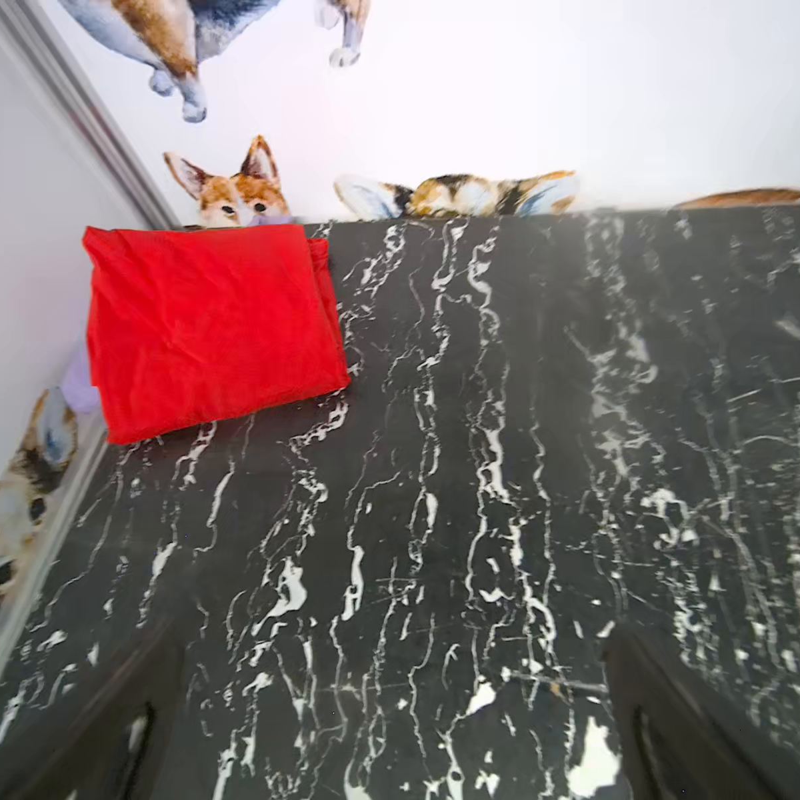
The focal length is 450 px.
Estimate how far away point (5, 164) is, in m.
0.432
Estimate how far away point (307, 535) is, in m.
0.381
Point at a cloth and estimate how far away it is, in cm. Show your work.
Position in the image: (216, 340)
Opposite edges: (196, 232), (227, 418)
Span in the image = √((227 − 196)² + (418 − 232)²) = 189 px
Physical span ≈ 18.8 cm
Depth = focal length × physical span ÷ span in the image = 450 × 18.8 ÷ 189 = 44.8 cm
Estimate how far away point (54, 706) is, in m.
0.349
